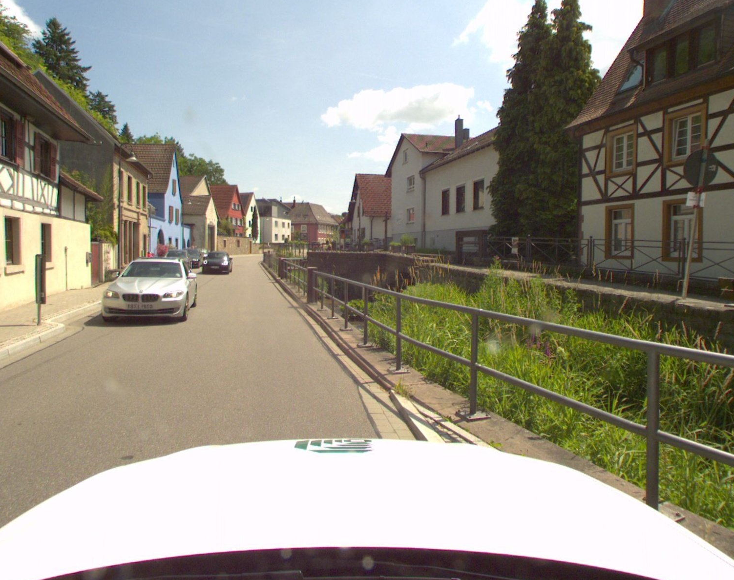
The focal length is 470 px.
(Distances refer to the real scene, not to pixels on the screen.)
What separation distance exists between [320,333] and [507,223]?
646 inches

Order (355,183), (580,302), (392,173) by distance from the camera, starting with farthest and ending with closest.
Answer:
(355,183), (392,173), (580,302)

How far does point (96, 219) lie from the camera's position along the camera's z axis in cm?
2199

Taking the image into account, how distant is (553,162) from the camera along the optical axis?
21566mm

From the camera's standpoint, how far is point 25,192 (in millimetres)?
12281

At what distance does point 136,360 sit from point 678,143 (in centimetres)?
1660

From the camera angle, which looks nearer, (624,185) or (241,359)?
(241,359)

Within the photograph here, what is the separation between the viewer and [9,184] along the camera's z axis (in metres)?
11.2

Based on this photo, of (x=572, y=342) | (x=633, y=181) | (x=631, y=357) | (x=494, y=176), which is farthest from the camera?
(x=494, y=176)

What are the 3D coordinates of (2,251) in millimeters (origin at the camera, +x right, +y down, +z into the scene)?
(-8682, -888, 10480)

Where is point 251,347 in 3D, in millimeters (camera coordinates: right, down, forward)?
(-2000, 954, 7987)

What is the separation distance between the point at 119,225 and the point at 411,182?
2401cm

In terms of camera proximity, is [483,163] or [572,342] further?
[483,163]

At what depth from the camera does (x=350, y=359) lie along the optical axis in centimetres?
715

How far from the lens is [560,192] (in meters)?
21.9

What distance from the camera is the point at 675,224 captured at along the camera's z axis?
1566cm

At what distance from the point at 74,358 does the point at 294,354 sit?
10.9 ft

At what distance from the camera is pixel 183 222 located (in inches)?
2280

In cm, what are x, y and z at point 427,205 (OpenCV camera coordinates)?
(452, -660, 3744)

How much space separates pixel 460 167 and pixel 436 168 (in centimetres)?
415

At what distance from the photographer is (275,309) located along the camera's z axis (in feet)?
43.6

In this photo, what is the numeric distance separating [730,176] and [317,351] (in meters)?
13.1

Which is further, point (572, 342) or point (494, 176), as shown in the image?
point (494, 176)
